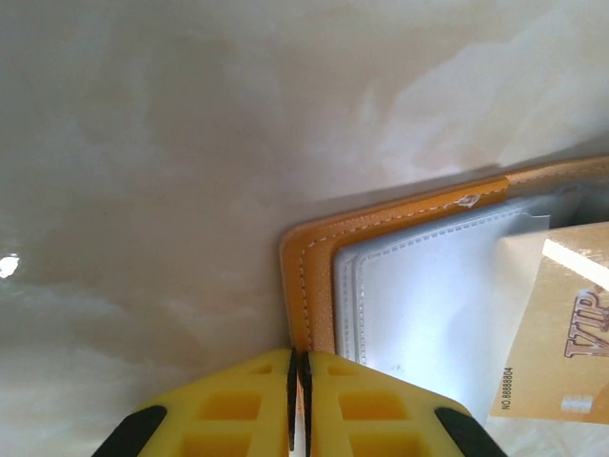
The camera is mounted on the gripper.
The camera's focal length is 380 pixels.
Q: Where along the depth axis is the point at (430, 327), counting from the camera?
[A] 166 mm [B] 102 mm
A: [B] 102 mm
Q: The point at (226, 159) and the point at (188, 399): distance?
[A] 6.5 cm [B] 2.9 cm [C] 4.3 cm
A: [C] 4.3 cm
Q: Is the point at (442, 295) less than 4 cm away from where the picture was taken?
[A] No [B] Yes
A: [A] No
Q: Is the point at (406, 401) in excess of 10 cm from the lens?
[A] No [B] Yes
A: [A] No
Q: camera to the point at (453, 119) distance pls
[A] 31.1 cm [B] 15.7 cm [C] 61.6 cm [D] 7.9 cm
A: [D] 7.9 cm
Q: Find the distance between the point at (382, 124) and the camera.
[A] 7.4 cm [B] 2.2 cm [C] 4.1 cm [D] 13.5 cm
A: [A] 7.4 cm
